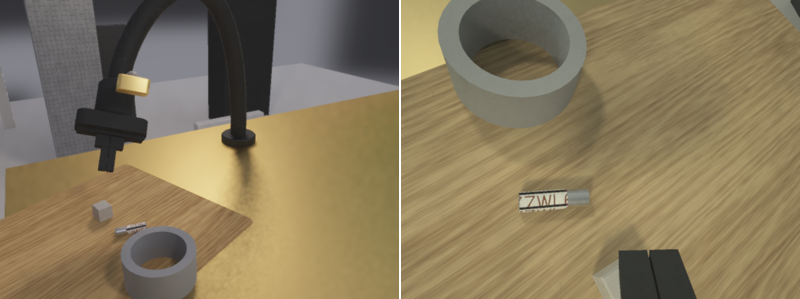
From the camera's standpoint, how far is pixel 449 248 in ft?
0.63

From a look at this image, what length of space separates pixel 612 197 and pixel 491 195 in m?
0.09

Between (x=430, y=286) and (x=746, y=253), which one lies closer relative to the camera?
(x=430, y=286)

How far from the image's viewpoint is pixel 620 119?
0.26 metres

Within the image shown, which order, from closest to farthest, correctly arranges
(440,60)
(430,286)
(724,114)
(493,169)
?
(430,286), (493,169), (440,60), (724,114)

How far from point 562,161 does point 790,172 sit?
22.8 centimetres

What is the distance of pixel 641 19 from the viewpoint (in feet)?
1.04

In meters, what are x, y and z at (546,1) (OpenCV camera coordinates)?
(-0.041, -0.114, 0.227)

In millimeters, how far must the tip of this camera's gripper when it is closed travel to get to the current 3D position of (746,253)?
165

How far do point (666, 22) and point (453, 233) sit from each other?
292 mm

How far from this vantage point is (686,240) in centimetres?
23.7

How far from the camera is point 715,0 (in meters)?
0.36

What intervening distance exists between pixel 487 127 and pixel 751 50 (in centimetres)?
30.7

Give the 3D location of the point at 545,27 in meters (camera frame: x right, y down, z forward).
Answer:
(-0.046, -0.102, 0.244)

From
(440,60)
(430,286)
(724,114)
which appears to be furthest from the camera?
(724,114)

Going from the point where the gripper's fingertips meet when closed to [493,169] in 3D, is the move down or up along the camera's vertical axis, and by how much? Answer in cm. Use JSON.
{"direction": "up", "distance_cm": 3.2}

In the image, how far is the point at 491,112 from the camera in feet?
0.69

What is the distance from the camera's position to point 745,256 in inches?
9.68

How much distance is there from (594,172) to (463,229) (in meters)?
0.10

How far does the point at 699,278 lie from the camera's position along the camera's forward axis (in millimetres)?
228

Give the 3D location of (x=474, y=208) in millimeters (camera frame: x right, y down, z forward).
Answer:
(-88, 41, 204)

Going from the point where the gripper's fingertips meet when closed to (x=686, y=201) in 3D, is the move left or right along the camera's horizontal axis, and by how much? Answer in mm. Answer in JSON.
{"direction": "right", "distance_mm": 54}

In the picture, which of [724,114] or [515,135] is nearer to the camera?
[515,135]

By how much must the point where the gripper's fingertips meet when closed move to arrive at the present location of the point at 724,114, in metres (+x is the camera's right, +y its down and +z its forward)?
(0.106, -0.082, 0.173)

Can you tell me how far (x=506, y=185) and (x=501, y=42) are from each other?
13.1 centimetres

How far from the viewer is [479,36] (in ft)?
0.78
